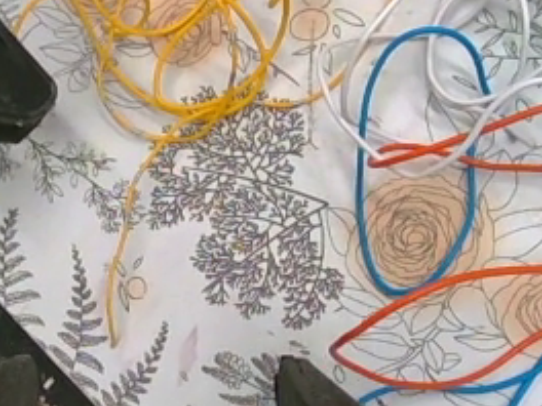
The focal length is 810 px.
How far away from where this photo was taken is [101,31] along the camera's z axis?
286 millimetres

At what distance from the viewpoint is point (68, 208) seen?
0.902ft

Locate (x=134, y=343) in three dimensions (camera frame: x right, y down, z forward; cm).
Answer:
(-4.5, 4.6, 25.9)

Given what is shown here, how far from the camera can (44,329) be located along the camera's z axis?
0.27m

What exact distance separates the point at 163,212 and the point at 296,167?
0.05 metres

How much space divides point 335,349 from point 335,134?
2.63 inches

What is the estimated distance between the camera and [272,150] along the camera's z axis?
0.26 m

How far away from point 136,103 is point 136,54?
0.02 meters

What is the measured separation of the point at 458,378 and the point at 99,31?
167 millimetres

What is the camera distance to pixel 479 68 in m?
0.25

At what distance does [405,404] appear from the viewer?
236 millimetres

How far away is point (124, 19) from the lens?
0.28 m

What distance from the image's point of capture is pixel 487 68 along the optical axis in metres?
0.25

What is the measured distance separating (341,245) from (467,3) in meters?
0.08

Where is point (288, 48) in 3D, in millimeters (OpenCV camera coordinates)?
(5, -49, 268)

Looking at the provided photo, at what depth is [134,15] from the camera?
0.28 metres

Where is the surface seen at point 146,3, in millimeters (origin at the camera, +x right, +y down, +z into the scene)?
(-44, -69, 284)
